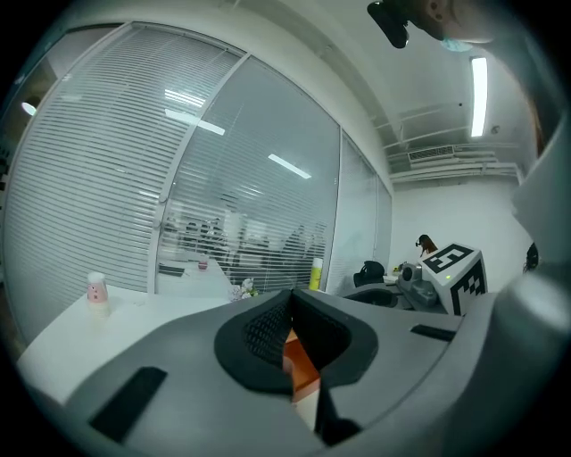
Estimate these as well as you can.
is point <209, 204> behind point <265, 145> depth-wise
No.
is point <224, 270> behind point <162, 249> depth-wise
Yes.
is point <327, 118> behind point <351, 156> depth-wise
No.
Compute the depth of point <402, 187> in camera coordinates. Report lengths in cm.
Around 243.0 centimetres.
Not the pixel distance, the real one: how far is point <209, 204> from point <402, 187>? Report lengths in cm.
Around 360.8 centimetres.
